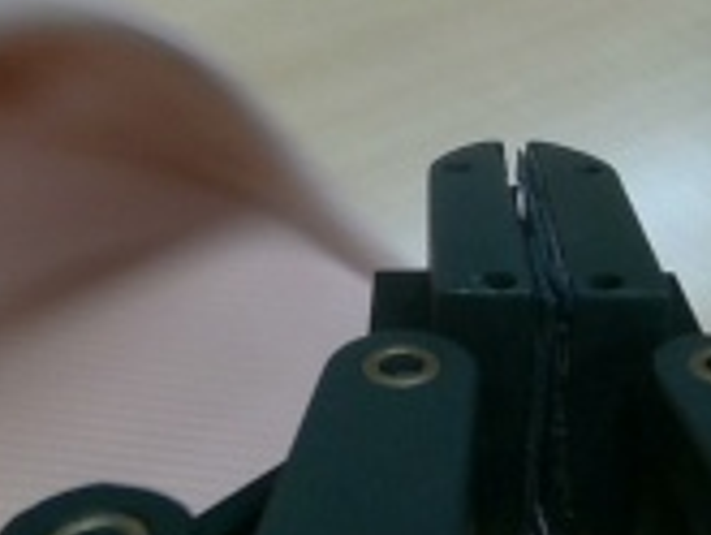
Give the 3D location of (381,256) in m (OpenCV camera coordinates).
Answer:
(0.005, -0.002, 0.177)

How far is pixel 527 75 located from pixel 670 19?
40mm

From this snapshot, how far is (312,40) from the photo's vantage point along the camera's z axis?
0.649 feet

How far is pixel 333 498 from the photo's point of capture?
0.062 metres

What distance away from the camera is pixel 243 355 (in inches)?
6.59

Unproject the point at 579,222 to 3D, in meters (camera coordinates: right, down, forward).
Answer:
(0.022, -0.004, 0.090)

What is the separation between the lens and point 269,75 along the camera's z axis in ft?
0.633

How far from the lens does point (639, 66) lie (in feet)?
0.665

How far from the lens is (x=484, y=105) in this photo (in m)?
0.194

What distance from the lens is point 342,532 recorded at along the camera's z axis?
0.196 ft

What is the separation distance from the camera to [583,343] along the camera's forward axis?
79 mm

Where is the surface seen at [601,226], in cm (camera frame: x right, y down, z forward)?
(2.4, -0.4, 8.9)

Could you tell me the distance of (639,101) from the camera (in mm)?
198
